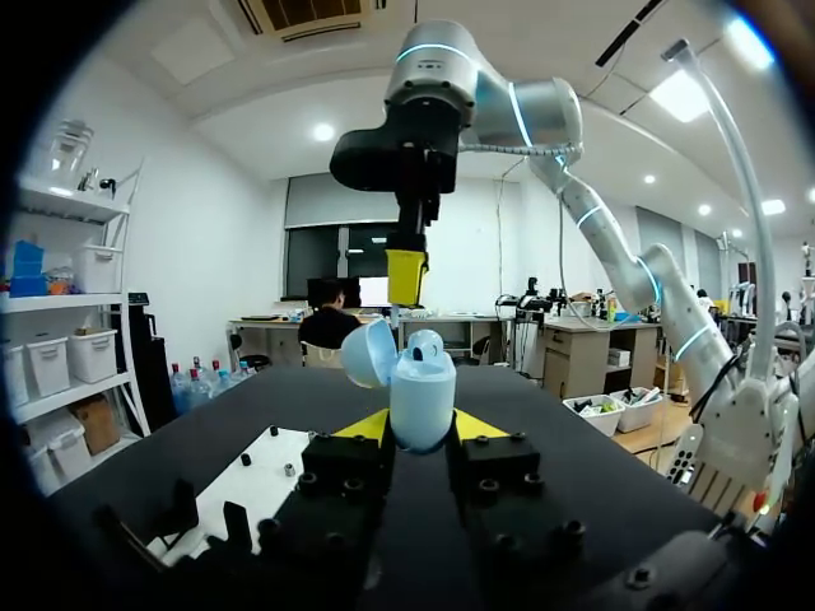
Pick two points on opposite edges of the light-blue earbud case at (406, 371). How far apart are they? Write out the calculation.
Real size ~ 5.5 cm
Edge pixels: (370, 323), (449, 430)
Size in pixels = sqrt((449 - 370)**2 + (430 - 323)**2) = 133 px
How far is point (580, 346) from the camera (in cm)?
153.6
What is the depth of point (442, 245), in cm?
291.3
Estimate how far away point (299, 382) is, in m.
0.55
